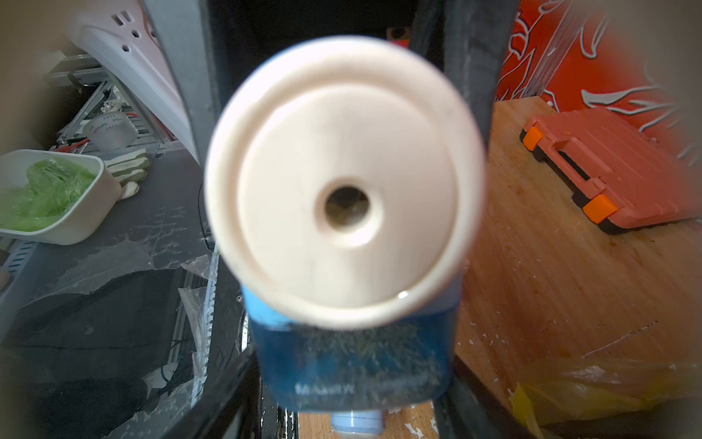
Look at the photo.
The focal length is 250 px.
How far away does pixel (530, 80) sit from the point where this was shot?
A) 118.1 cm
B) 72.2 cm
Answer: B) 72.2 cm
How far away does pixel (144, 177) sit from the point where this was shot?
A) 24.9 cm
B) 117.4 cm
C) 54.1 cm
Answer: C) 54.1 cm
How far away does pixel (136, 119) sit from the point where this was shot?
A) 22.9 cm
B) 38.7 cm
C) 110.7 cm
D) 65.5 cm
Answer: D) 65.5 cm
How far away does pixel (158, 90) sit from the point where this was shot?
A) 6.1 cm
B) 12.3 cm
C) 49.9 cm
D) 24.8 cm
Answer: D) 24.8 cm
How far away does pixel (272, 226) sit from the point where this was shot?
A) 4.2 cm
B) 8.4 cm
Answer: A) 4.2 cm
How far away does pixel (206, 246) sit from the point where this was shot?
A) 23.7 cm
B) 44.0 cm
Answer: B) 44.0 cm
